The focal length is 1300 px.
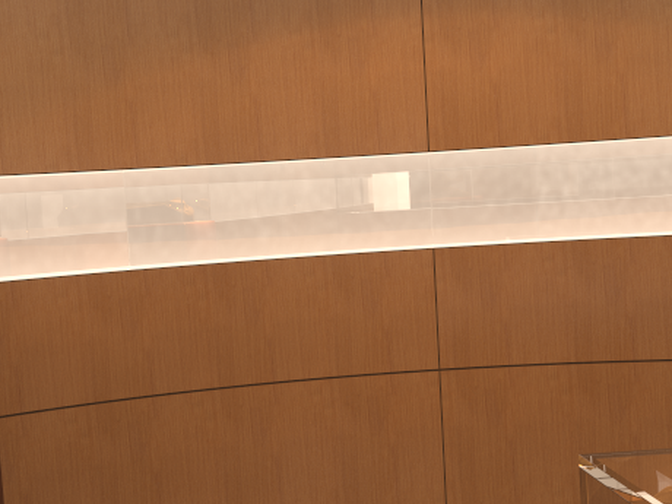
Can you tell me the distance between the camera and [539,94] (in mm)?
5464

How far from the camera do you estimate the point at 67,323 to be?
5012 mm

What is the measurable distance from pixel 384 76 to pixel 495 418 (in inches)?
59.6

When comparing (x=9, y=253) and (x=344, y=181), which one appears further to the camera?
(x=344, y=181)

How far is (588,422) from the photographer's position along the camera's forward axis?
217 inches

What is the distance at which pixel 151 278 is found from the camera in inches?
204

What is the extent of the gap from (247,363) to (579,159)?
1.61 meters

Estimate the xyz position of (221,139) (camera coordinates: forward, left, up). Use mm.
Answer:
(5284, 469, 458)

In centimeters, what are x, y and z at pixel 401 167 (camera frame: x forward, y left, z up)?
(547, -27, 35)

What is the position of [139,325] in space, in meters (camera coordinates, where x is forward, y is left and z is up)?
(5.16, 0.79, -0.29)

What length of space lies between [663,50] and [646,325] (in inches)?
44.1

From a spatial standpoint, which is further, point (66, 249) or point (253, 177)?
point (253, 177)

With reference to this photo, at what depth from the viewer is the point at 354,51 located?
5.41 metres

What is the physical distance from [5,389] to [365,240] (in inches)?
63.6

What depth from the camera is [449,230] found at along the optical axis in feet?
18.0

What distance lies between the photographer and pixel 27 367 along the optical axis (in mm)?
4920

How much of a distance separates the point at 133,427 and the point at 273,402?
1.99ft

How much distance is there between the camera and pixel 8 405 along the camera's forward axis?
4872 mm

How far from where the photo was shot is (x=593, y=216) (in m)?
5.48

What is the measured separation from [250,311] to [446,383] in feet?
2.93

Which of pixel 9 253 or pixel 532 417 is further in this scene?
pixel 532 417
